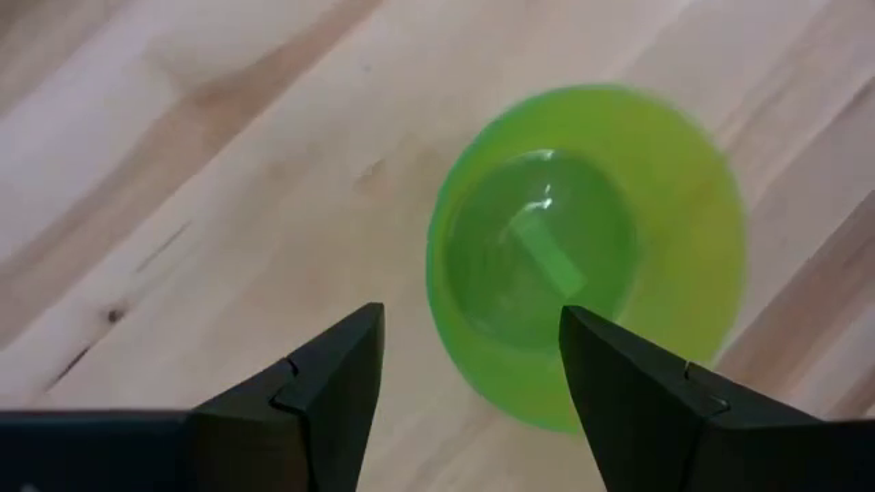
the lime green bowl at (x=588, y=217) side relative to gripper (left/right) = right
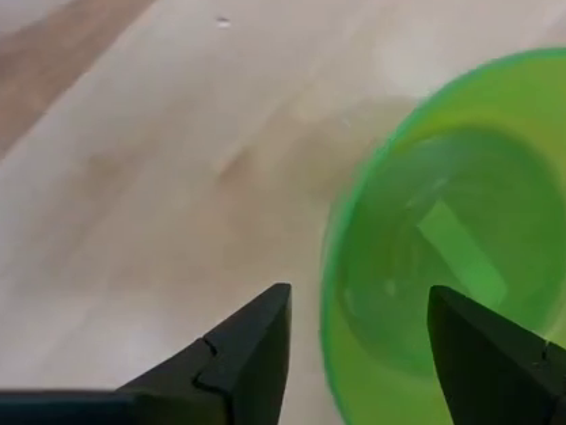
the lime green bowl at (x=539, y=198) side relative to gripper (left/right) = right
